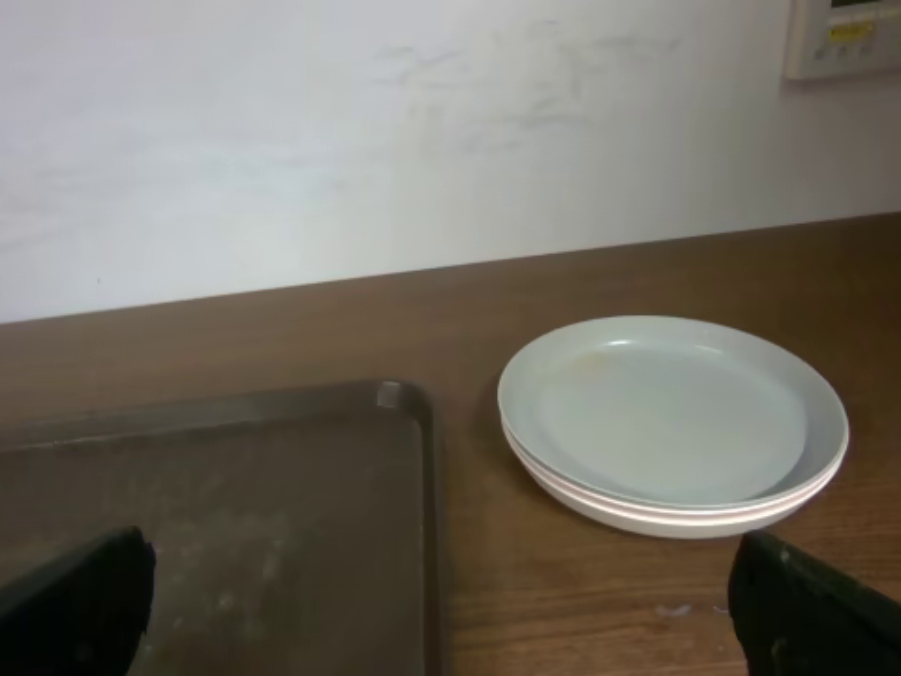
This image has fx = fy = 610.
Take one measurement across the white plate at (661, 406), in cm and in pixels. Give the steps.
Real span: about 18.5 cm
Edges: (500, 389), (848, 437)
Span in the image = sqrt((848 - 500)^2 + (437 - 389)^2) = 351 px
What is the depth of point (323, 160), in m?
0.577
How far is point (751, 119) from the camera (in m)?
0.576
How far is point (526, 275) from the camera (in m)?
0.588
